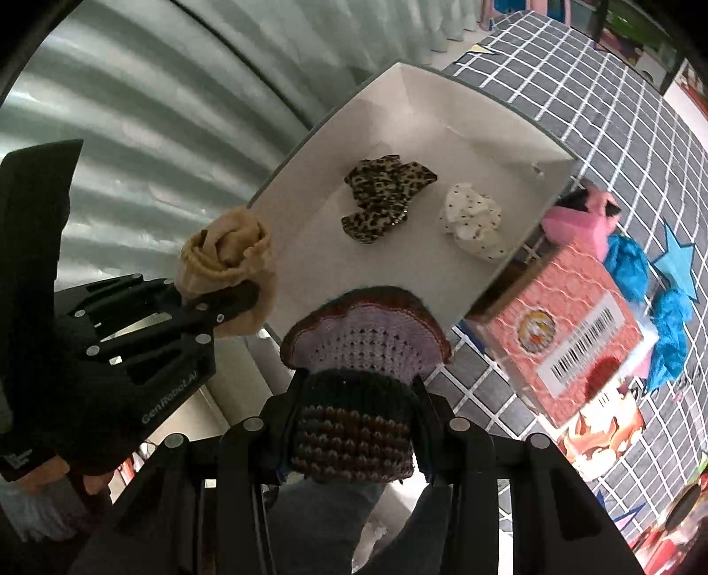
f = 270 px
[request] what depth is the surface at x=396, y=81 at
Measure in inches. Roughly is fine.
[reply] About 9 inches.
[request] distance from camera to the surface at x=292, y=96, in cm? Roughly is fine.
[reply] About 59 centimeters.
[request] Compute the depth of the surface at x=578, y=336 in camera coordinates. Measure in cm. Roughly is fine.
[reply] About 10 centimeters.
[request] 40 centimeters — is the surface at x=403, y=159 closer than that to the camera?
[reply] Yes.
